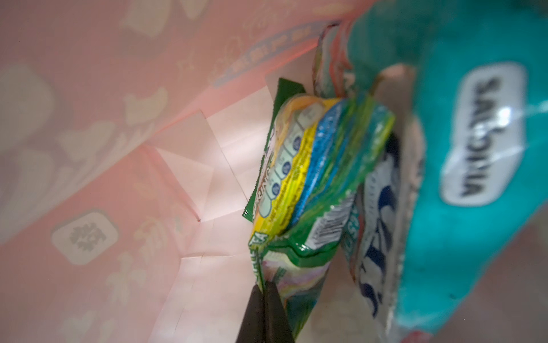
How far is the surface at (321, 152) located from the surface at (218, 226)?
7.5 inches
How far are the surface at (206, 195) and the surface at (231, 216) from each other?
1.6 inches
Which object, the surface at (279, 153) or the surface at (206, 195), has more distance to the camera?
the surface at (206, 195)
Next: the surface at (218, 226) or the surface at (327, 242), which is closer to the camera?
the surface at (327, 242)
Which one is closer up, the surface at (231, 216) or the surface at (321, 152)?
the surface at (321, 152)
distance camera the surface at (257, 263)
3.5 inches
